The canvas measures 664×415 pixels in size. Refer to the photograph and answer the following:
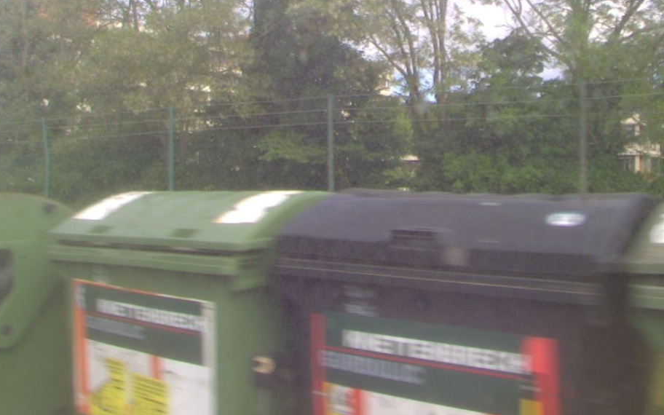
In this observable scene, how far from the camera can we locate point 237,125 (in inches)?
935

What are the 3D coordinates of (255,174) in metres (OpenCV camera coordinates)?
(-2.77, -1.19, 26.41)

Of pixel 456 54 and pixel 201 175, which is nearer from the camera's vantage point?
pixel 456 54

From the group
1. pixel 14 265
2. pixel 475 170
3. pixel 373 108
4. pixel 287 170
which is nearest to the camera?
pixel 14 265

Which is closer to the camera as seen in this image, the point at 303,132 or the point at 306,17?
the point at 306,17

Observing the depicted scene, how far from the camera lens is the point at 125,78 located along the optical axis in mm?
24830

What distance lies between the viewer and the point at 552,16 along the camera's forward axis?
18591 millimetres

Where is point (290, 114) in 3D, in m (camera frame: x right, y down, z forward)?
(-1.35, -3.00, 23.82)

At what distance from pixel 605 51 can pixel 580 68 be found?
0.79 metres

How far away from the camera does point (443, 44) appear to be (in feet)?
72.0

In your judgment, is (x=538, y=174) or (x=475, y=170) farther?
(x=475, y=170)

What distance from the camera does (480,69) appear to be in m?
22.3

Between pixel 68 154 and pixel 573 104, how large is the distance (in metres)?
22.6

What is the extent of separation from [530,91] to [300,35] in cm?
858

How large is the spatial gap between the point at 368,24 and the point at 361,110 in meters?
5.27

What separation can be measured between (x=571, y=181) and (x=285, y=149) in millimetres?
8335

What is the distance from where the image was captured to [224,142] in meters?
26.4

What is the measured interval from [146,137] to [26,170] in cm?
636

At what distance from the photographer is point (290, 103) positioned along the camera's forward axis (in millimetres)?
24339

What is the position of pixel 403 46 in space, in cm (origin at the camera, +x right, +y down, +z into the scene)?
(211, -449, 2051)

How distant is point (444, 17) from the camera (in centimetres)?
2188

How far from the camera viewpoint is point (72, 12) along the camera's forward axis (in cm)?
3094

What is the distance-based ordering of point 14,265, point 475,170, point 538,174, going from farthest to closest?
point 475,170
point 538,174
point 14,265
